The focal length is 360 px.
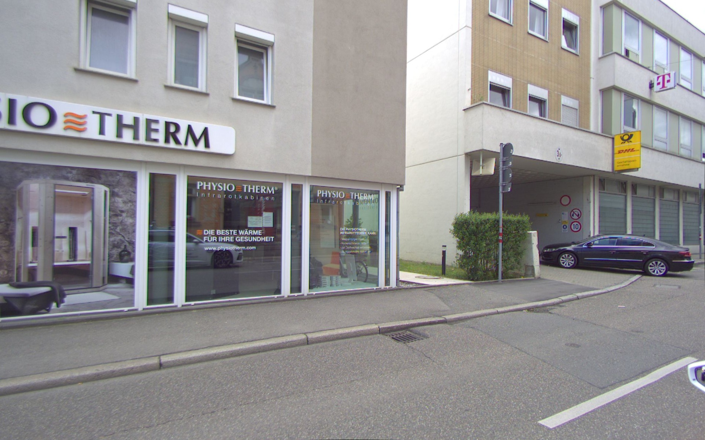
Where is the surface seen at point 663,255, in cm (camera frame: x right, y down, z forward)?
(1093, 112, 1282)

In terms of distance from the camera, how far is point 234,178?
747 cm

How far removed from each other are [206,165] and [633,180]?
22997mm

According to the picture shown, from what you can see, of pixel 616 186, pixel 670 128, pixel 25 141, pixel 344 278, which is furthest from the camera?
pixel 670 128

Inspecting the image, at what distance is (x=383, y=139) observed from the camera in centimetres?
886

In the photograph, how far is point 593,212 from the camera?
18096 mm

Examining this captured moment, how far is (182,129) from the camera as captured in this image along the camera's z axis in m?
6.50

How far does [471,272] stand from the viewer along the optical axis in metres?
10.1

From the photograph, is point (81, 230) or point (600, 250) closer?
point (81, 230)

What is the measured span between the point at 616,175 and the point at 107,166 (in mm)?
22086

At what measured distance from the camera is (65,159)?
231 inches

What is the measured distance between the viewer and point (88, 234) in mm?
6068

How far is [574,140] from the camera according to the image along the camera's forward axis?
15.6 m

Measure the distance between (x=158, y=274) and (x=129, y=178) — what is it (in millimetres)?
1721

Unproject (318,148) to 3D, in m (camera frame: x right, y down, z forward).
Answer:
(-0.81, -1.56, 7.95)

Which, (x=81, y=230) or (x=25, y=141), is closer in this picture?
(x=25, y=141)

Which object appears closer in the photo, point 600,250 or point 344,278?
point 344,278

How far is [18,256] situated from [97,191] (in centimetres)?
142

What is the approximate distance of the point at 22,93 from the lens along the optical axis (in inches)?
213

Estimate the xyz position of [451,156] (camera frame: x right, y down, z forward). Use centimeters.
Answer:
(372, -245, 1394)

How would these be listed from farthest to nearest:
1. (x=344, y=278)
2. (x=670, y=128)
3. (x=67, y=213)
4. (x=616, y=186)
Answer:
(x=670, y=128) > (x=616, y=186) > (x=344, y=278) > (x=67, y=213)

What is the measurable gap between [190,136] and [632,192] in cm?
2314

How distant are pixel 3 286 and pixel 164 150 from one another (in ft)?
10.1
